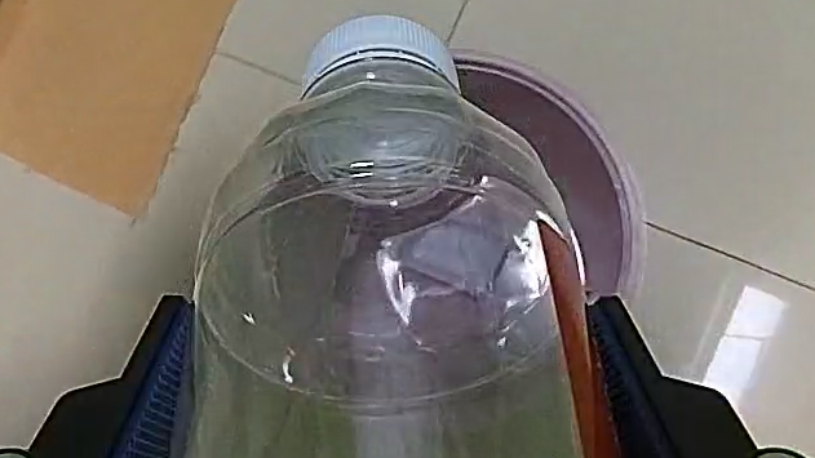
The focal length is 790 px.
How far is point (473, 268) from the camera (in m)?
0.102
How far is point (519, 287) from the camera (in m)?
0.103
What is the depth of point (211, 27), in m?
0.707
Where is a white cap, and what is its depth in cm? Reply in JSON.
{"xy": [380, 43], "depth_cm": 14.6}
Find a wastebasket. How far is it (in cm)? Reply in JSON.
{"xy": [599, 178], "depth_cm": 42.1}
